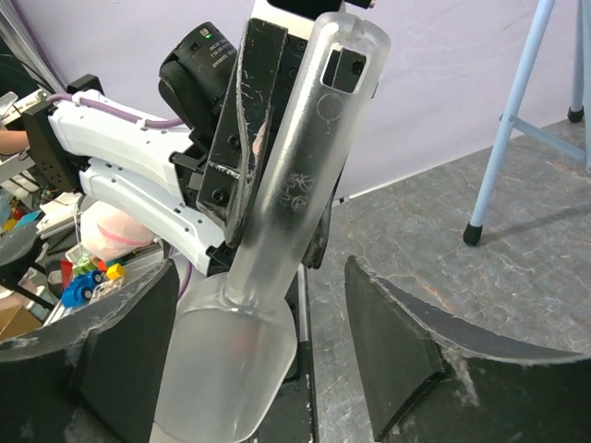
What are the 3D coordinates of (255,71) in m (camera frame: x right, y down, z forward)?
(-0.020, -0.072, 0.190)

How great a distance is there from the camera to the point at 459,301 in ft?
1.508

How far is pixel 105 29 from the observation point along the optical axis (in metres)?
0.600

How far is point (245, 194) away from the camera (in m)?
0.151

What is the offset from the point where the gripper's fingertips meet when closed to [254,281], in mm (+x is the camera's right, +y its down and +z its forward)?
(-3, 6, 6)

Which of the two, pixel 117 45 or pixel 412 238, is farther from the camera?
pixel 117 45

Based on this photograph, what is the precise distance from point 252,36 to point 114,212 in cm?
72.5

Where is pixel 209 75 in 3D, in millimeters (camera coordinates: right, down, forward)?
(-61, -103, 276)

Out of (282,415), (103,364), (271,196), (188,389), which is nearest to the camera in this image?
(103,364)

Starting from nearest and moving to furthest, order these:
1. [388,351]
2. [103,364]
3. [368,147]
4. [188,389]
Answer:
[103,364] → [388,351] → [188,389] → [368,147]

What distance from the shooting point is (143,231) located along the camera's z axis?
82.9 centimetres

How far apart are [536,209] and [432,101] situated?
26.5 centimetres

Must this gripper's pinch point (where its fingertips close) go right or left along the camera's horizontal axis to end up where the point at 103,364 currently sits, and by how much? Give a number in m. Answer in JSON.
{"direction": "left", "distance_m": 0.025}

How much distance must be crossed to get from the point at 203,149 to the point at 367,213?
381mm

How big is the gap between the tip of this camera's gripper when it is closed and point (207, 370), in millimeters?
52

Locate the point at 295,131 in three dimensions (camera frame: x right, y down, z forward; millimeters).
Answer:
(0, -29, 128)

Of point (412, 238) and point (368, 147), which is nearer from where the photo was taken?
point (412, 238)

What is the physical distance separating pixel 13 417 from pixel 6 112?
628 millimetres

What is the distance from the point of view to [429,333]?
0.081 m

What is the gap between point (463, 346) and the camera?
0.071 m

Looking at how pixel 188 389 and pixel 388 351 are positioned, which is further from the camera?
pixel 188 389

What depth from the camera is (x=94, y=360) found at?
7.2 centimetres

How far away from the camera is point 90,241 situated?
2.727 feet

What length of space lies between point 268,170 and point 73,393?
9.4 centimetres

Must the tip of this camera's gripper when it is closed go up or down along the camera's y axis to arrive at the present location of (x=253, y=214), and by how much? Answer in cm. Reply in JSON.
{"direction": "up", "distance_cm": 2.0}

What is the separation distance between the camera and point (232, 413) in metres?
0.164

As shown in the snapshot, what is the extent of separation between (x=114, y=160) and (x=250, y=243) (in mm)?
324
